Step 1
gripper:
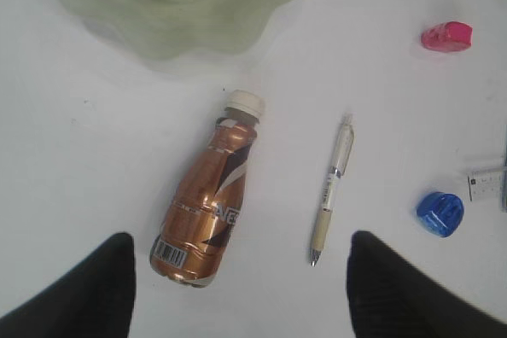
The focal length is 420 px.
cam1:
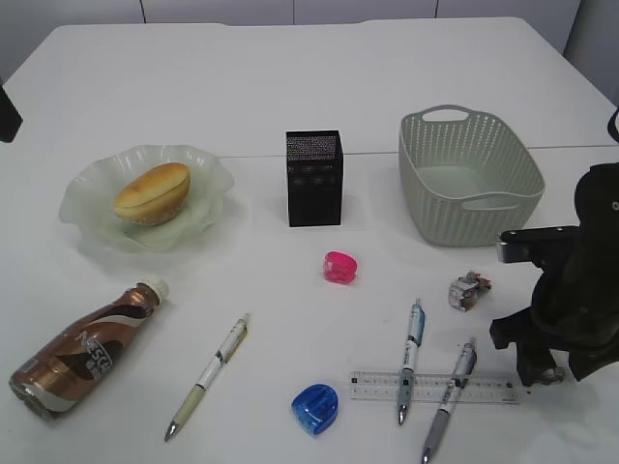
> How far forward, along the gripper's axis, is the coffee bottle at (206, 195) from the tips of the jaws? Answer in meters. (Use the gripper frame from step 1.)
0.197
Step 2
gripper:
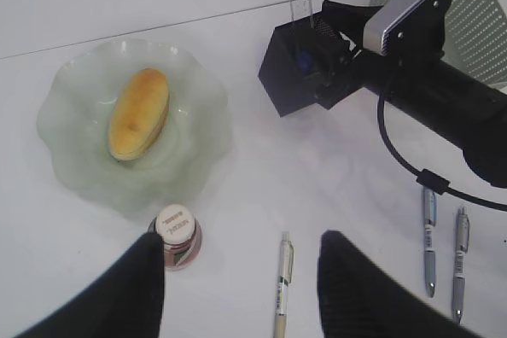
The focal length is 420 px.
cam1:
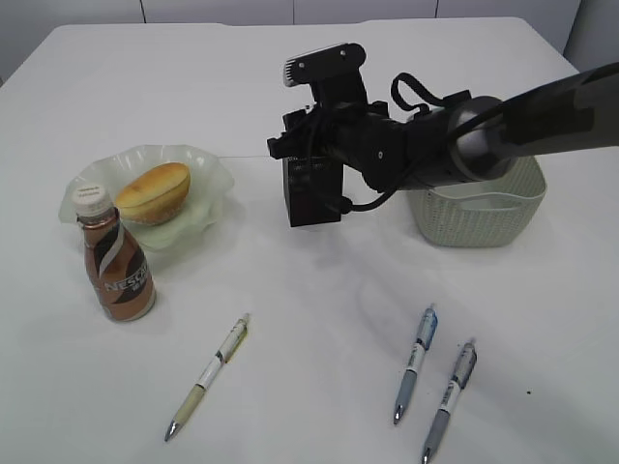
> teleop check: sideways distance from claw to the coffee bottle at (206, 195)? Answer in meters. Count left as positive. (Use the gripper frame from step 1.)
0.025
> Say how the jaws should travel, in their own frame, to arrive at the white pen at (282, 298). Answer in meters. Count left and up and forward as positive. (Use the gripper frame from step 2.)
[-0.052, -0.259, 0.292]
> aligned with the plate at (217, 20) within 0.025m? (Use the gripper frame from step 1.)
No
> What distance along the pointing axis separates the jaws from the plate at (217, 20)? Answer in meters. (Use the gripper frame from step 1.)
0.301
